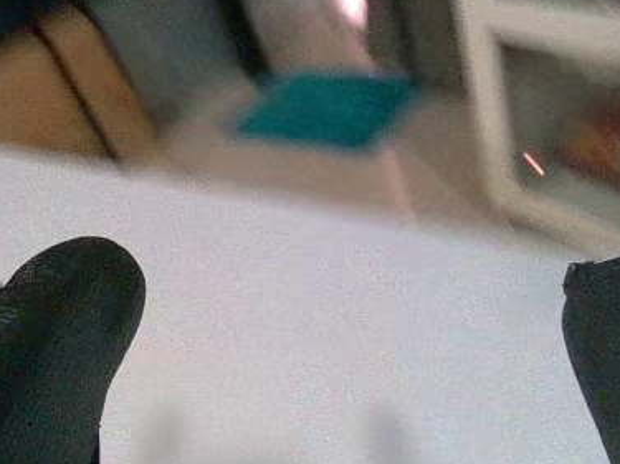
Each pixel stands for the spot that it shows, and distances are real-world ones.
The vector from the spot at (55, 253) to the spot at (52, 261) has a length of 0.4 centimeters.
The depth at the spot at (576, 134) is 105.8 centimeters.
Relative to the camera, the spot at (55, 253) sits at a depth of 9.5 centimeters.
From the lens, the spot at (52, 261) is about 9.1 centimeters away.
